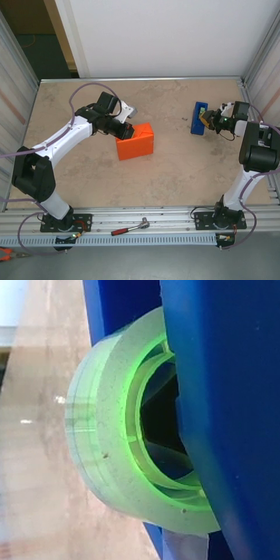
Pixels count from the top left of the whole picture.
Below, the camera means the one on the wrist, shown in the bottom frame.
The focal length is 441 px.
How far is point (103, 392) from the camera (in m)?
0.075
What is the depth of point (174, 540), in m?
0.107
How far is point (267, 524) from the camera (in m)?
0.074
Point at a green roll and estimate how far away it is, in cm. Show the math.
Pixel: (128, 427)
Opposite edges: (105, 338), (154, 524)
Size in the image = √((154 - 105)² + (524 - 338)²) = 192 px
True size ≈ 3.6 cm
Distance = focal length × true size / size in the image = 441 × 3.6 / 192 = 8.3 cm
